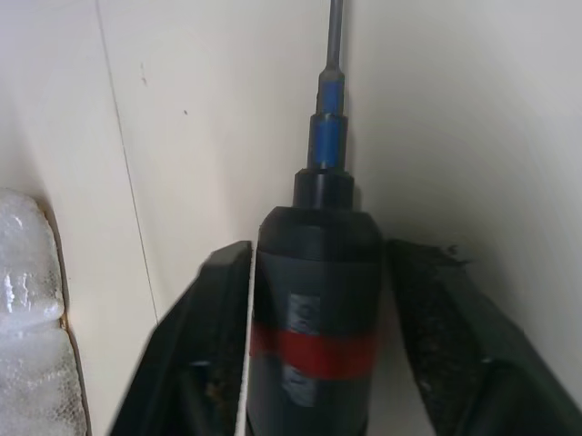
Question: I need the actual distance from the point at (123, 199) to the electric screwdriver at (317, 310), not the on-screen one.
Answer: 11.8 centimeters

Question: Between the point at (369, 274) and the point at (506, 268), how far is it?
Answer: 3.0 centimeters

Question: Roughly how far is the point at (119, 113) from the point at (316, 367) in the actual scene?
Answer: 14.1 centimeters

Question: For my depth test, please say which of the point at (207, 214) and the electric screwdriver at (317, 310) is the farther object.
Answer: the point at (207, 214)

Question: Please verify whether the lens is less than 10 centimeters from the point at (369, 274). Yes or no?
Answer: yes

